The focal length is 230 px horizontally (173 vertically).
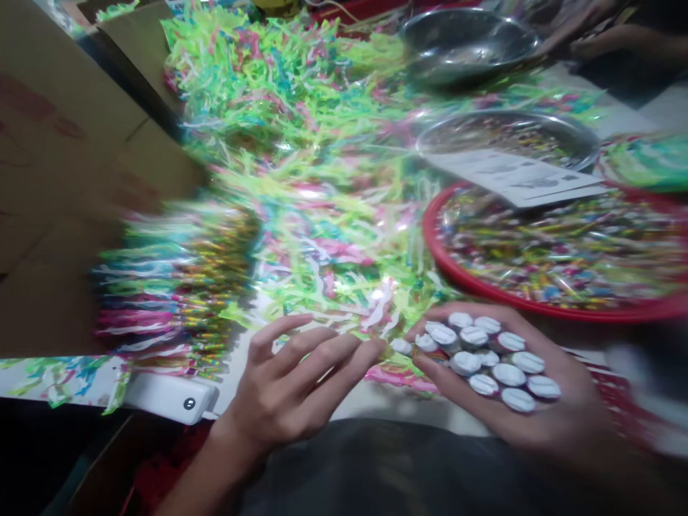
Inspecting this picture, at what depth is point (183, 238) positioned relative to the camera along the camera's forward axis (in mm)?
397

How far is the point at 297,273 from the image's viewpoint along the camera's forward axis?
45.6 cm

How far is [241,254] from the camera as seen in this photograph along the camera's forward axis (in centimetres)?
48.4

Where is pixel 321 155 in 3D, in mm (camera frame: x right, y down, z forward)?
(-62, -363, 606)

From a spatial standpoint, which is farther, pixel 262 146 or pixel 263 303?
pixel 262 146

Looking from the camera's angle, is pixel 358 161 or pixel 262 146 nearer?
pixel 358 161

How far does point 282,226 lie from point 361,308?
299 mm

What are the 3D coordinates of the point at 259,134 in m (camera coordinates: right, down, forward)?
(-0.249, -0.478, 0.635)

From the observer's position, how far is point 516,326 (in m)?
0.152

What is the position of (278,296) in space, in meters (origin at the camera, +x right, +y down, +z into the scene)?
(-0.135, 0.106, 0.447)

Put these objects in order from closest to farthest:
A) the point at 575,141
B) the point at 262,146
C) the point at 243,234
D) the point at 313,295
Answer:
the point at 313,295 → the point at 243,234 → the point at 575,141 → the point at 262,146

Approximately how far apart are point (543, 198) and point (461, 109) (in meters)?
0.529

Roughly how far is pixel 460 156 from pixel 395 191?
17.4 cm

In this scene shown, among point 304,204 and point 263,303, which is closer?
point 263,303

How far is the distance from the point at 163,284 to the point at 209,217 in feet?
0.669

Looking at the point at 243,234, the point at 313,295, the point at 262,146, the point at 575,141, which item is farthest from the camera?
the point at 262,146

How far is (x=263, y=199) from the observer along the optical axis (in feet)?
1.930

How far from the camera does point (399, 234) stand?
462 millimetres

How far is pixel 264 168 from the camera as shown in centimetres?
66.3

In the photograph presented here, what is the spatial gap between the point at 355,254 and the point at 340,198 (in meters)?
0.235

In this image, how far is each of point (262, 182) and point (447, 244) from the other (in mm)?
508

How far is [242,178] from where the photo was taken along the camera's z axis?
0.607 meters

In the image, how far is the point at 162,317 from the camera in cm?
35.0
